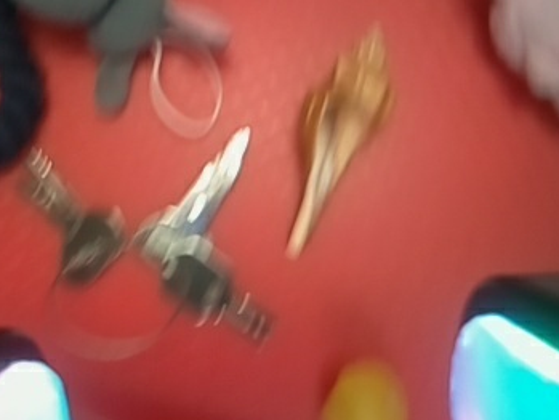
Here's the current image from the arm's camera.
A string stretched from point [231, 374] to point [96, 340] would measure 0.05 meters.
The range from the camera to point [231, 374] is 0.20 meters.
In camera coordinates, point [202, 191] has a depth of 0.20 meters.
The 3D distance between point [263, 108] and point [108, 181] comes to 0.07 meters.
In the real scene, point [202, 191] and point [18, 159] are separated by 0.07 meters, point to point.
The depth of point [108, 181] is 0.20 meters.
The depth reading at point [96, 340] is 0.20 meters.
